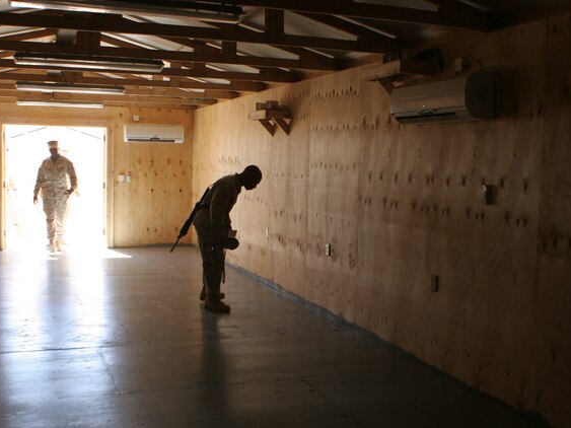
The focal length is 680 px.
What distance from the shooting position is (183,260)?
9.80 meters

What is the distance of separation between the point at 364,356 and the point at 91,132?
38.3 ft

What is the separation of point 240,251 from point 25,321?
3420 mm

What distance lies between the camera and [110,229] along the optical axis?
36.5ft

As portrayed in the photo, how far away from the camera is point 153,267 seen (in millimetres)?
9112

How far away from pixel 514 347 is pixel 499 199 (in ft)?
2.87

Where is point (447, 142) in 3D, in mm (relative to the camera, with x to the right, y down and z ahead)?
(1084, -477, 4552)

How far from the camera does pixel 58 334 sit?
558 cm

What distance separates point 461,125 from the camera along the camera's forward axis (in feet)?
14.5

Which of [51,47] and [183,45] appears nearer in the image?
[51,47]

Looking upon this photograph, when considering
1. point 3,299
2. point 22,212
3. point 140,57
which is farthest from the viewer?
point 22,212

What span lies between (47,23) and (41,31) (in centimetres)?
293

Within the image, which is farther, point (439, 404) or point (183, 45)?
point (183, 45)

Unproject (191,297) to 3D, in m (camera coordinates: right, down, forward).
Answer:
(-0.99, 0.88, 7.17)

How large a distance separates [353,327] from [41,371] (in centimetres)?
259

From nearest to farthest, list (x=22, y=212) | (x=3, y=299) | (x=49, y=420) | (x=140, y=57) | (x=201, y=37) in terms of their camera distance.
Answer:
(x=49, y=420), (x=201, y=37), (x=140, y=57), (x=3, y=299), (x=22, y=212)

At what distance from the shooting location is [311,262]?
6713 mm

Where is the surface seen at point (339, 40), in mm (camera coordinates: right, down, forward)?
(394, -1274, 4998)

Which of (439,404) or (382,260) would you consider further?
(382,260)

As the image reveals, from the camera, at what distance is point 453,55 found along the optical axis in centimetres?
456

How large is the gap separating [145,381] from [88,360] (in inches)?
25.9

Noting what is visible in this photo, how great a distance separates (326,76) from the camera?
6412 millimetres

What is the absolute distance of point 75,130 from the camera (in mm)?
15075
